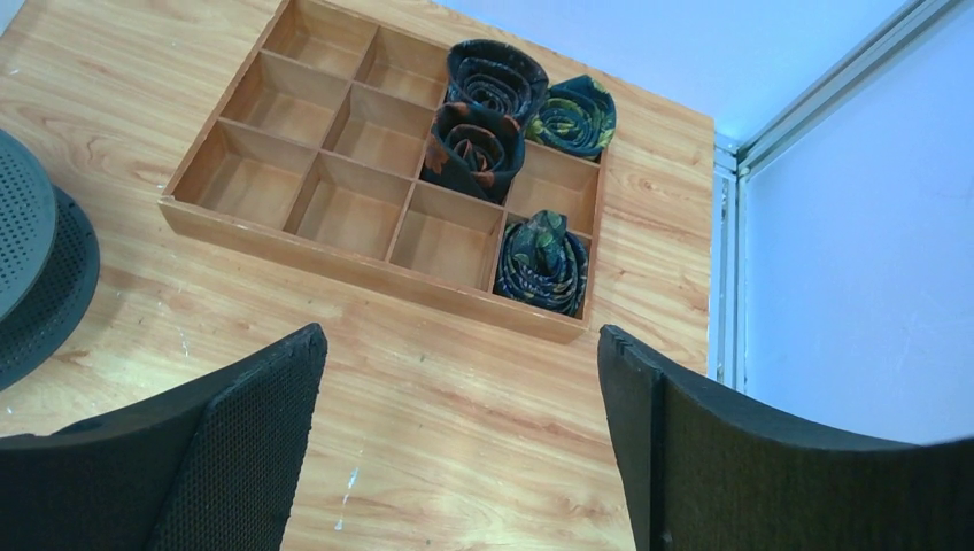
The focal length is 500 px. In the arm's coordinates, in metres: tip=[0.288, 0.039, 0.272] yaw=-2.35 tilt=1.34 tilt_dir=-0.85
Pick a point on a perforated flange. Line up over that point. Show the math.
Perforated flange: at (38, 324)
Going straight down, the gripper lands at: (381, 448)
Error right in the picture ≈ -0.241 m
Error up in the picture ≈ 0.069 m
Picture right, in the arm's axes = (cos(yaw), sin(yaw)) = (cos(-2.35), sin(-2.35)) = (-0.703, -0.711)
Picture up, in the arm's axes = (-sin(yaw), cos(yaw)) = (0.711, -0.703)
Move = error right × picture right + error up × picture up = -0.241 × (-0.703, -0.711) + 0.069 × (0.711, -0.703) = (0.218, 0.123) m
Target = tip + move = (0.288, 0.039) + (0.218, 0.123) = (0.506, 0.162) m
Distance to move = √(0.218² + 0.123²) = 0.250 m
Already lined up (within 0.02 m)? 0.250 ≥ 0.02, so no
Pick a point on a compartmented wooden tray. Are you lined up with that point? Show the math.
Compartmented wooden tray: at (342, 126)
Going straight down, the gripper lands at: (381, 448)
Error right in the picture ≈ -0.065 m
Error up in the picture ≈ 0.290 m
Picture right, in the arm's axes = (cos(yaw), sin(yaw)) = (cos(-2.35), sin(-2.35)) = (-0.703, -0.711)
Picture up, in the arm's axes = (-sin(yaw), cos(yaw)) = (0.711, -0.703)
Move = error right × picture right + error up × picture up = -0.065 × (-0.703, -0.711) + 0.290 × (0.711, -0.703) = (0.252, -0.158) m
Target = tip + move = (0.288, 0.039) + (0.252, -0.158) = (0.540, -0.119) m
Distance to move = √(0.252² + (-0.158)²) = 0.297 m
Lined up (within 0.02 m)? 0.297 ≥ 0.02, so no
